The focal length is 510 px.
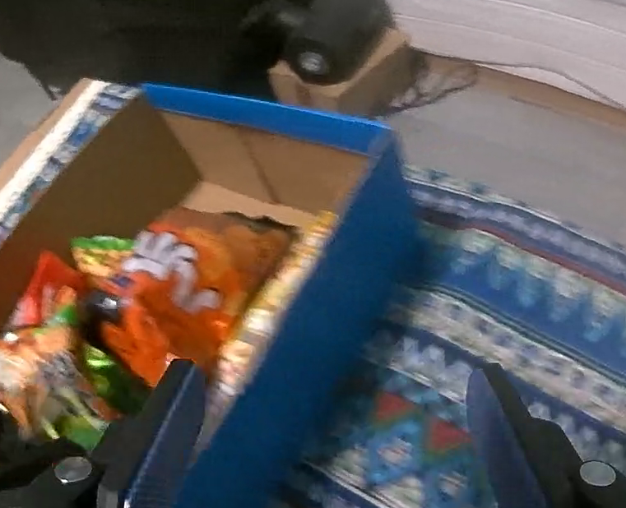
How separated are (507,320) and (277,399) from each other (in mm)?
148

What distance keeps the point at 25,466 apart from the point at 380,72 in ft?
2.942

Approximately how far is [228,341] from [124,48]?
56.9 centimetres

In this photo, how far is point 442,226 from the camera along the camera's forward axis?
33.4 centimetres

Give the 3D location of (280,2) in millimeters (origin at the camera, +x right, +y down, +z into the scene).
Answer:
(-62, -459, 845)

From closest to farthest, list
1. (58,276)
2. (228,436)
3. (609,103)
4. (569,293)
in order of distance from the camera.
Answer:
(228,436), (569,293), (58,276), (609,103)

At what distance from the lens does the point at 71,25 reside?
0.645 metres

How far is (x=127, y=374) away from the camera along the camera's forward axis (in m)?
0.267

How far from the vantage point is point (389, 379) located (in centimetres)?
28.4

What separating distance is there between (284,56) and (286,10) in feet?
0.286

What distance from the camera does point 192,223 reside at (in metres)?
0.321

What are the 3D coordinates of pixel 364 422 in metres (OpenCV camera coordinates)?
(0.028, 0.095, 0.274)

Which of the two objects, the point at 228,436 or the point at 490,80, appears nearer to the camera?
the point at 228,436

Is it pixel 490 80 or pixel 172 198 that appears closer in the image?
pixel 172 198

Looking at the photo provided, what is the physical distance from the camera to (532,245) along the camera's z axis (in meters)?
0.302

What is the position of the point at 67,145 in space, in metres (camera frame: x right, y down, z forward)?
(-0.293, -0.128, 0.545)

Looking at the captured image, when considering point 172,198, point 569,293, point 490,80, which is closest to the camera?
point 569,293

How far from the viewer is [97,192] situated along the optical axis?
0.364 metres

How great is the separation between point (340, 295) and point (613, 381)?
0.569 feet

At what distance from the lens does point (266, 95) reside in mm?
955

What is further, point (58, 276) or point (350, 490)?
point (58, 276)

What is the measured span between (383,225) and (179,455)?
19.5cm

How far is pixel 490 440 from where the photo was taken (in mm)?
98
